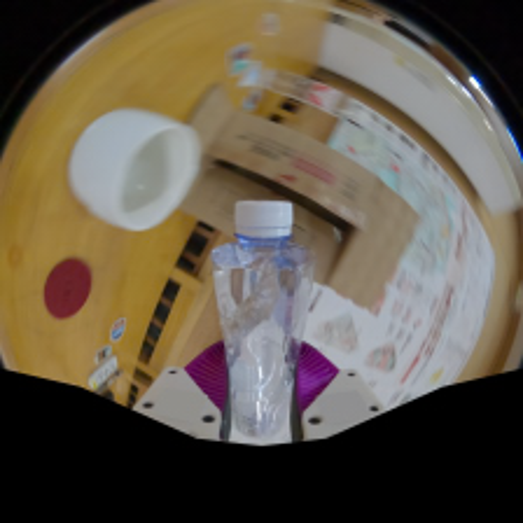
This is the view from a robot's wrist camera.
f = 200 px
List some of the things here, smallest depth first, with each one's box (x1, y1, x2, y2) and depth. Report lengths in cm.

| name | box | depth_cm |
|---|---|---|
| white cup | [70, 110, 201, 231] | 15.2 |
| brown cardboard box | [182, 86, 418, 308] | 31.5 |

